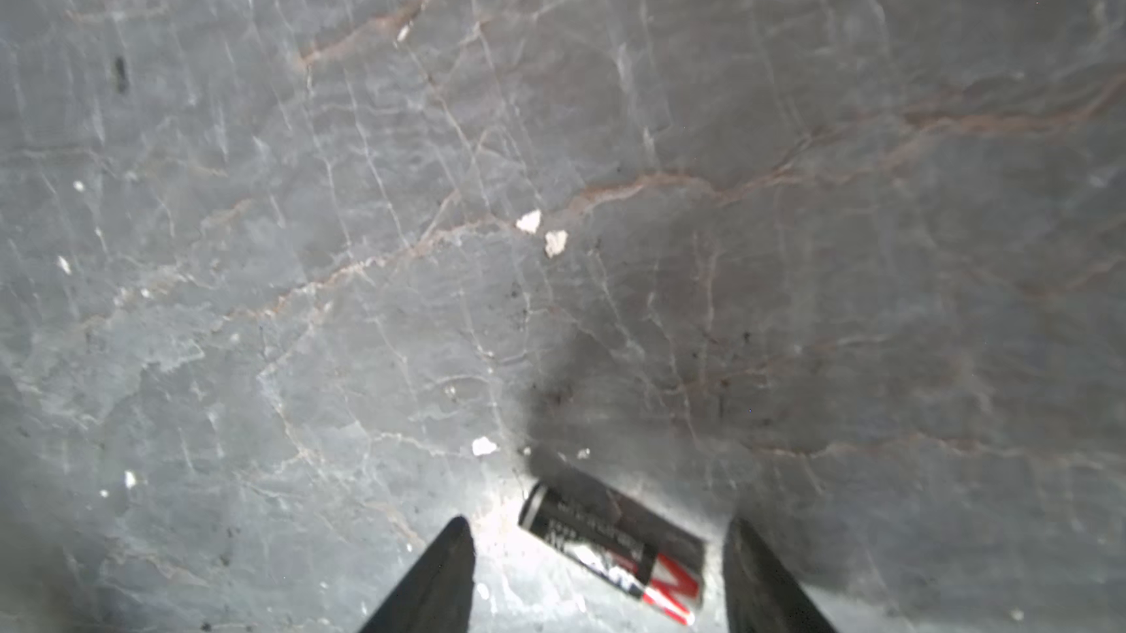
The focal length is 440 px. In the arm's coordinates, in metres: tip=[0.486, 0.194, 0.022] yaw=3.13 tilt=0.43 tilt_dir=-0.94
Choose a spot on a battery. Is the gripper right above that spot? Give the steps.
Battery: pixel (594, 543)
Where the gripper would land: (600, 526)
Offset right in the picture ≈ -0.001 m
Offset up in the picture ≈ -0.002 m
Picture right, in the arm's axes = (cos(yaw), sin(yaw)) = (cos(3.13), sin(3.13)) = (-1.000, 0.012)
Picture up, in the arm's axes = (-sin(yaw), cos(yaw)) = (-0.012, -1.000)
Move = offset right * picture right + offset up * picture up = -0.001 * (-1.000, 0.012) + (-0.002) * (-0.012, -1.000) = (0.001, 0.002) m
New position = tip + move = (0.486, 0.194) + (0.001, 0.002) = (0.487, 0.196) m
Distance to move = sqrt(0.001^2 + 0.002^2) = 0.002 m
Lined up (within 0.02 m)? 0.002 < 0.02, so yes
